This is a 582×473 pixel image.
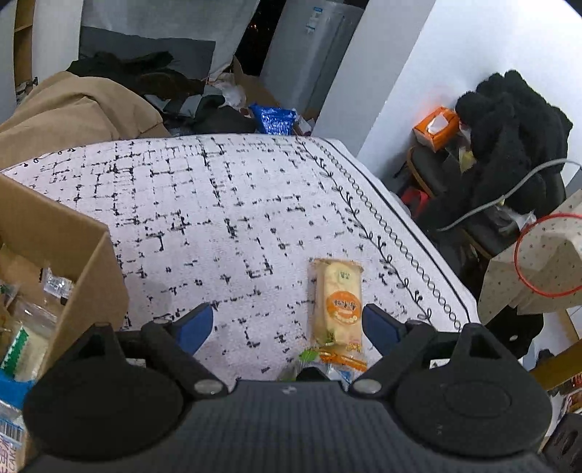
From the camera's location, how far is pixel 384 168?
800mm

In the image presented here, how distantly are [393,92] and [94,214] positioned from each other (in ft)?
2.203

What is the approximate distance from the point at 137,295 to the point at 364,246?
0.218 metres

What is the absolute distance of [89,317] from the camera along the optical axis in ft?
0.318

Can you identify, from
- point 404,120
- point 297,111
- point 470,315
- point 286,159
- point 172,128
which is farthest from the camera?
point 297,111

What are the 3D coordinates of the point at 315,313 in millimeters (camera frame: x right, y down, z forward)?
(20, 54, 197)

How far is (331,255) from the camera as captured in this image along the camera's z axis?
254 mm

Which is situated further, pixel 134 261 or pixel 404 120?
pixel 404 120

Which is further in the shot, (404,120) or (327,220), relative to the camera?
(404,120)

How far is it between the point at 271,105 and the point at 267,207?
108.9 cm

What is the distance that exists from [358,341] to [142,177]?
254 mm

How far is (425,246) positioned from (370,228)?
0.076 m

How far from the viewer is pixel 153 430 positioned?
41 millimetres

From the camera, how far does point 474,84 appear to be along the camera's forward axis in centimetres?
61.9

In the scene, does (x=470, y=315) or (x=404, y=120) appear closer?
(x=470, y=315)

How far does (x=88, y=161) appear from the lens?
23.5 cm

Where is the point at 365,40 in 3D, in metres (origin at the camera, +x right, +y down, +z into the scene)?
(0.216, -0.560, 0.574)

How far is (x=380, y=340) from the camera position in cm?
10.8

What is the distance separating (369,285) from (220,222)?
150mm

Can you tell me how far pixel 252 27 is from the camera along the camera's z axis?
4.193 ft

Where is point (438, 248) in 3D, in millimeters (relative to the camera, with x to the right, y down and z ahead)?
(403, 18, 641)

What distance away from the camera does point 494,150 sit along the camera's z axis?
1.468 feet

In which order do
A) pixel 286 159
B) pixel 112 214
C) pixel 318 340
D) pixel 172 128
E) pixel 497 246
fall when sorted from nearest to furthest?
pixel 318 340 → pixel 112 214 → pixel 286 159 → pixel 497 246 → pixel 172 128
